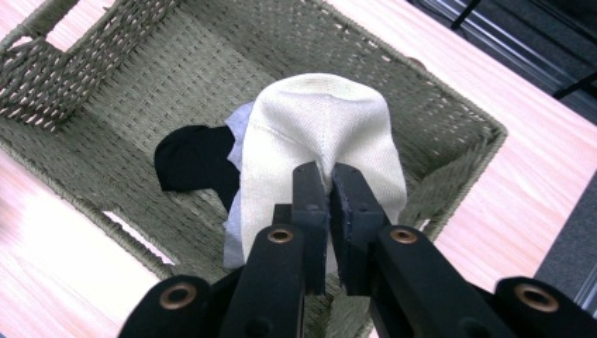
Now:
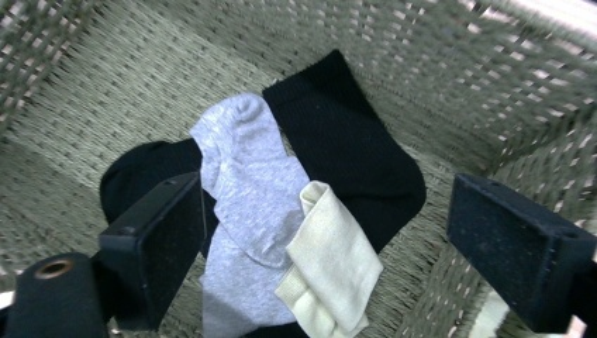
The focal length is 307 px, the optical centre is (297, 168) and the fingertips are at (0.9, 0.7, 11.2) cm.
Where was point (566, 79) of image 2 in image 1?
[464, 123]
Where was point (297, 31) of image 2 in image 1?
[309, 61]
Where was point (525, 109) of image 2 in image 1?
[447, 136]
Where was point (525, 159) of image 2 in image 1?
[443, 168]
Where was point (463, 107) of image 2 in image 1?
[414, 130]
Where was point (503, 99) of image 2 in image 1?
[435, 128]
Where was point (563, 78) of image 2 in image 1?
[462, 122]
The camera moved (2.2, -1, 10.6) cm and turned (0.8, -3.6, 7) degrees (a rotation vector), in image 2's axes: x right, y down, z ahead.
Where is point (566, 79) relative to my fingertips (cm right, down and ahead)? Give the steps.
Match in image 1: (464, 123)
Lens distortion: small
Corrected for the turn = (464, 123) rotated by (-0.8, 3.6, -7) degrees = (483, 104)
Disparity in x = 483 − 566 = -83 px
Pixels from centre = 483 − 297 = 186 px
Depth = (focal length × move right − pixels from centre × move ahead) ÷ disparity = (307 × 2.2 − 186 × 10.6) ÷ (-83) = (675.4 − 1971.6) ÷ (-83) = -1296.2 ÷ (-83) = 15.6 cm
Right of the camera ≈ 13.8 cm
Down from the camera ≈ -4.6 cm
Offset = (right, down, depth) − fingertips = (13.8, -4.6, 15.6) − (0.9, 0.7, 11.2) = (12.9, -5.3, 4.4) cm
Between the fingers? no
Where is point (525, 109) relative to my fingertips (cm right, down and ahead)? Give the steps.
Match in image 1: (447, 136)
Lens distortion: small
Corrected for the turn = (447, 136) rotated by (-0.8, 3.6, -7) degrees = (466, 120)
Disparity in x = 466 − 525 = -59 px
Pixels from centre = 466 − 297 = 169 px
Depth = (focal length × move right − pixels from centre × move ahead) ÷ disparity = (307 × 2.2 − 169 × 10.6) ÷ (-59) = (675.4 − 1791.4) ÷ (-59) = -1116 ÷ (-59) = 18.9 cm
Right of the camera ≈ 14.2 cm
Down from the camera ≈ -3.7 cm
Offset = (right, down, depth) − fingertips = (14.2, -3.7, 18.9) − (0.9, 0.7, 11.2) = (13.3, -4.4, 7.7) cm
Between the fingers? no
